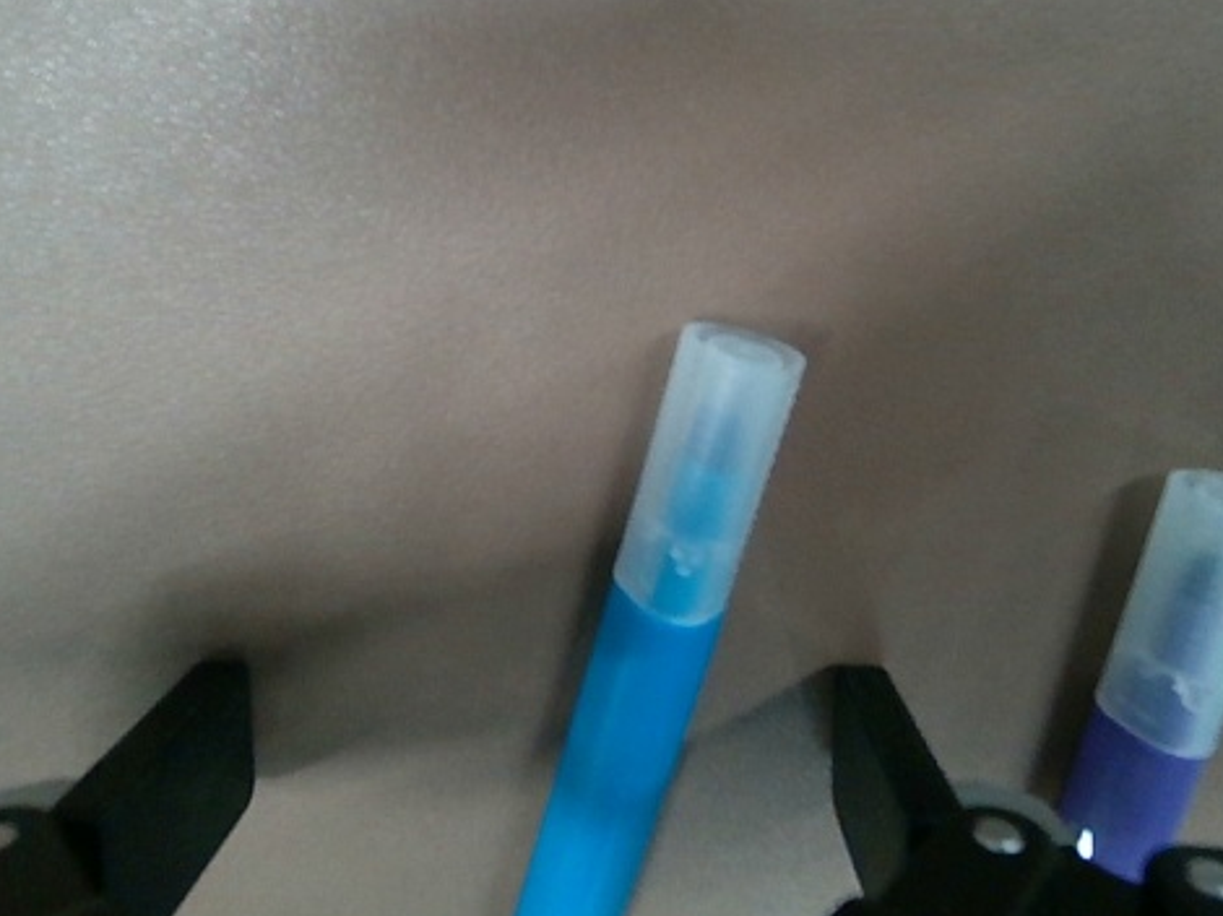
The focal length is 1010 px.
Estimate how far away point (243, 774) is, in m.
0.145
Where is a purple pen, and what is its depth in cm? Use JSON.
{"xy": [1174, 698], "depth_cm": 13.1}
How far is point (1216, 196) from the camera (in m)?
0.124
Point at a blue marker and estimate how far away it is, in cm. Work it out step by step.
Location: (654, 711)
Opposite edges: (599, 630), (709, 661)
Size in the image = √((709 - 599)² + (661 - 630)²) = 114 px
Physical size ≈ 1.5 cm
Distance from the camera = focal length × physical size / size in the image = 1010 × 1.5 / 114 = 13.3 cm
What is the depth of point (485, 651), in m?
0.141
